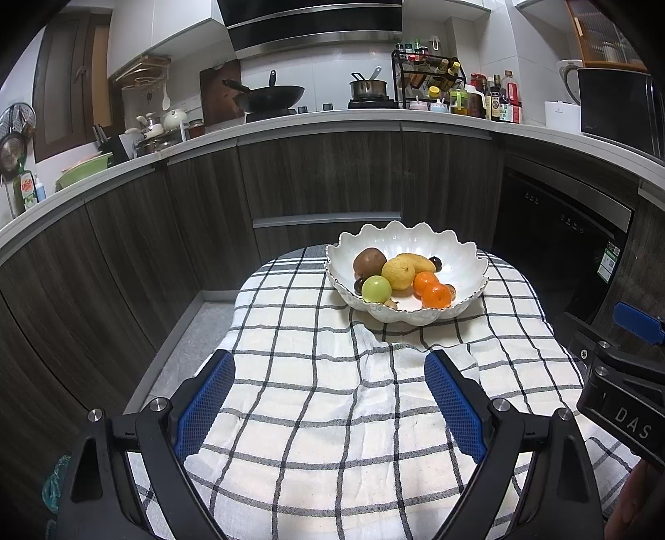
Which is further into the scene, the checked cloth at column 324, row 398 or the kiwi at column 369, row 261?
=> The kiwi
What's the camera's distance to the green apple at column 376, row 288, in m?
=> 0.390 meters
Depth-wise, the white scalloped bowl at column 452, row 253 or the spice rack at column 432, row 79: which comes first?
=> The white scalloped bowl
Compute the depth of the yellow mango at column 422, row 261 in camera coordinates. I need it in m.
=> 0.445 meters
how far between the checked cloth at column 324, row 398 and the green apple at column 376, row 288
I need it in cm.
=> 18.5 centimeters
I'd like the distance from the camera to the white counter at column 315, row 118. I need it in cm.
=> 72.7 centimeters
